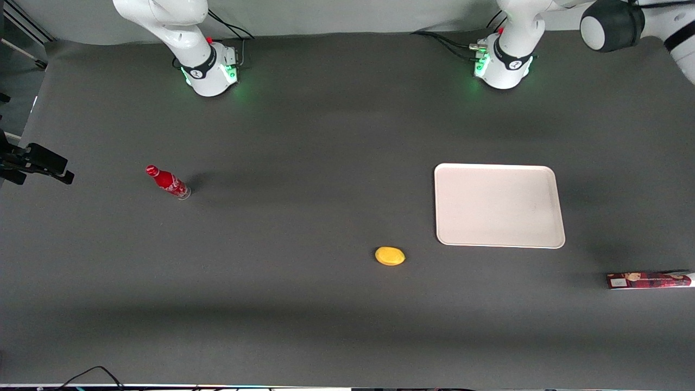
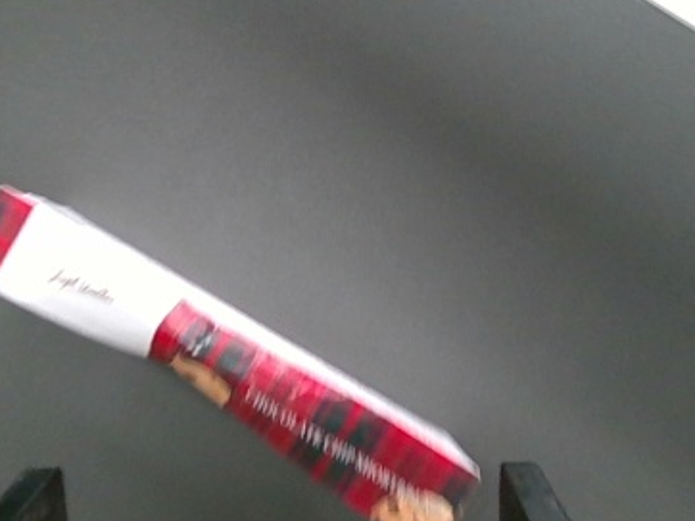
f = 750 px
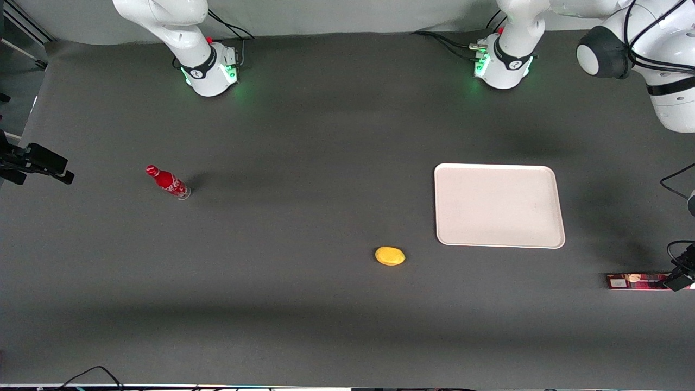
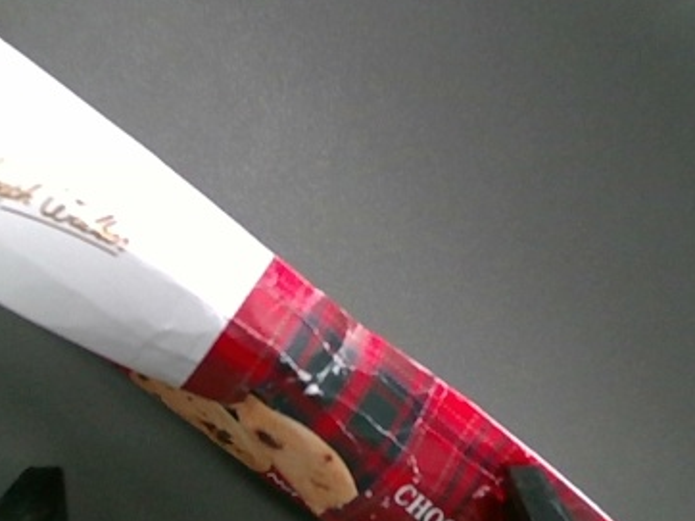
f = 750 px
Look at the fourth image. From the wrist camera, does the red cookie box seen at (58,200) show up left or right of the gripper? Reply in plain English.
Left.

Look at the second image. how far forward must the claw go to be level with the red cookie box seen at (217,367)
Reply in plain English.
The red cookie box seen at (217,367) is 155 mm ahead.

